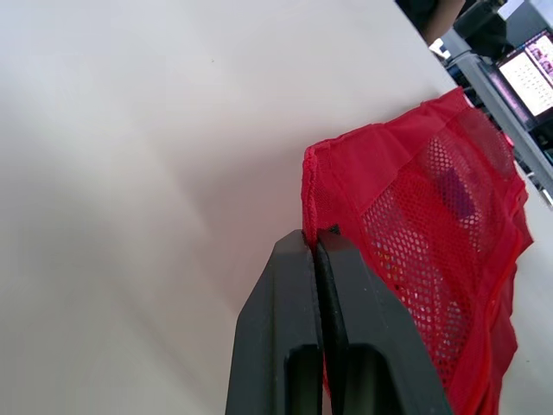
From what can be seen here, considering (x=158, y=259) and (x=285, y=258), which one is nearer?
(x=285, y=258)

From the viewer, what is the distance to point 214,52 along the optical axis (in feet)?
0.582

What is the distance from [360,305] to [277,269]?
0.73 inches

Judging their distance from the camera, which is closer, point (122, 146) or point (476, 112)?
point (122, 146)

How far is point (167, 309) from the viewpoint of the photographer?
98mm

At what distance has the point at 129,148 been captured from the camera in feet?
0.392

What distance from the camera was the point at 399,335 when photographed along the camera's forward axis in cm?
6.0

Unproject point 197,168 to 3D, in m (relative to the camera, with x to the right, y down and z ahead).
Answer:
(-0.031, -0.015, 0.132)

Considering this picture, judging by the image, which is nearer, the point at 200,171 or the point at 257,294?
the point at 257,294

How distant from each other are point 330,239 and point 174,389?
57 millimetres

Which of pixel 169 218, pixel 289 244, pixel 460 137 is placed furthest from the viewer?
pixel 460 137

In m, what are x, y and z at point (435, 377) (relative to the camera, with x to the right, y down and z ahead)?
(0.026, 0.028, 0.056)

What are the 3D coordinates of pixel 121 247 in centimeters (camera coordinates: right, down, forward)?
(-4.7, 1.2, 10.1)

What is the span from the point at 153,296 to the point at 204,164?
0.185ft

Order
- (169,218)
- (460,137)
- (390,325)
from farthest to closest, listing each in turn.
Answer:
(460,137) → (169,218) → (390,325)

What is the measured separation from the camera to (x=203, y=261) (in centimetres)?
11.1

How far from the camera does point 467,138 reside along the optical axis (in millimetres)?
298

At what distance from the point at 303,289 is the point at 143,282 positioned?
5.5 cm

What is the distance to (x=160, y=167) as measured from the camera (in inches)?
4.84

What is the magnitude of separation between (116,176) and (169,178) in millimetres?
18

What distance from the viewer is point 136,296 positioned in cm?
9.6

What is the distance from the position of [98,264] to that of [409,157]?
175mm

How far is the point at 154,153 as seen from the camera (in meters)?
0.125
